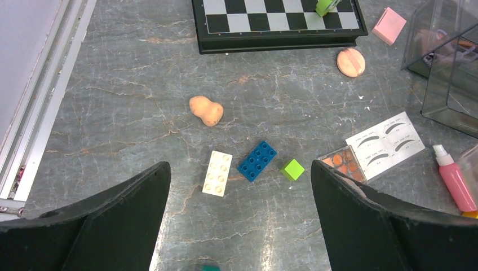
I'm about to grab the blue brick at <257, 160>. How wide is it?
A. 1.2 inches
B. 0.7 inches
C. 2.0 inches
A
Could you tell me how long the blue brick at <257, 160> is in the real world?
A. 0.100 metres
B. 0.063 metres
B
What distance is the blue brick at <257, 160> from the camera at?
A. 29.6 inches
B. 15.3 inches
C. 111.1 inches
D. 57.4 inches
B
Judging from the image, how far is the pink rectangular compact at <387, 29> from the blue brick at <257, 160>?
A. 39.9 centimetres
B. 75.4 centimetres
A
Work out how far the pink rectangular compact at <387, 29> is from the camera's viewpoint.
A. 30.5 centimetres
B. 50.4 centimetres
B
